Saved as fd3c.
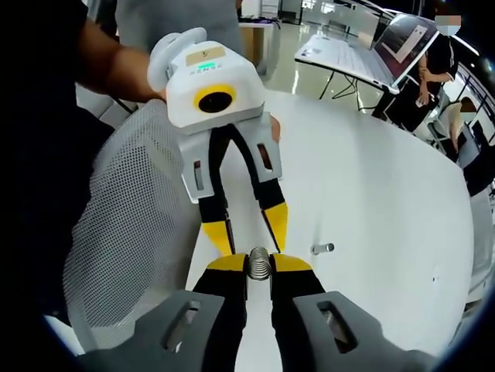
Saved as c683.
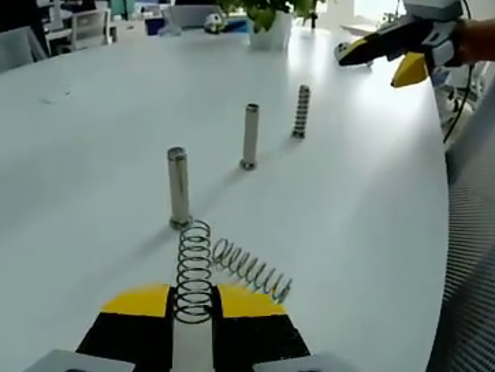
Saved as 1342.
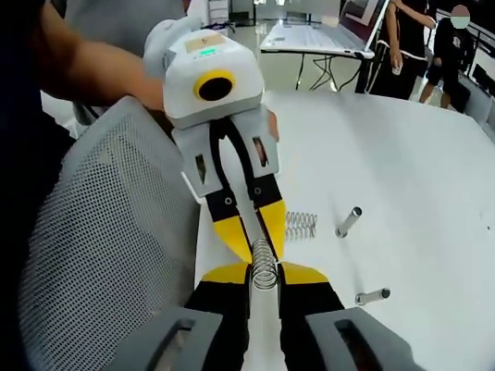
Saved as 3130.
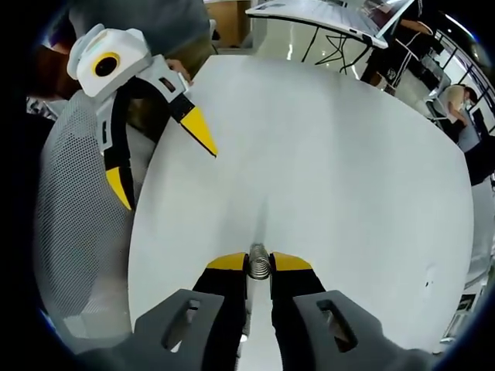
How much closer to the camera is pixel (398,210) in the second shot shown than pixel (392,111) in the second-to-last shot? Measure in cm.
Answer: 18.7 centimeters
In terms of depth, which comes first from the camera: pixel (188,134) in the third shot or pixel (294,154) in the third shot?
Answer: pixel (188,134) in the third shot
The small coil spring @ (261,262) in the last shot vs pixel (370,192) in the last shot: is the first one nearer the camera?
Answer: yes
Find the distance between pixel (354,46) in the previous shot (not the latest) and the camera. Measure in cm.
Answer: about 31.6 centimeters
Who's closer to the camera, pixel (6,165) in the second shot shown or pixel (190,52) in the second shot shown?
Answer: pixel (6,165) in the second shot shown
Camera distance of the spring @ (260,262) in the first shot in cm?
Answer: about 10.4 centimeters
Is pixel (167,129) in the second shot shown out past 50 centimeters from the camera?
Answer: no
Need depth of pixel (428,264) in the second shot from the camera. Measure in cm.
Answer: about 17.9 centimeters
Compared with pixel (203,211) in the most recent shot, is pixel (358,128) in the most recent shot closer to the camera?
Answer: no
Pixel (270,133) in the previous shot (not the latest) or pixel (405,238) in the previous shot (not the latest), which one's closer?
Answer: pixel (270,133) in the previous shot (not the latest)
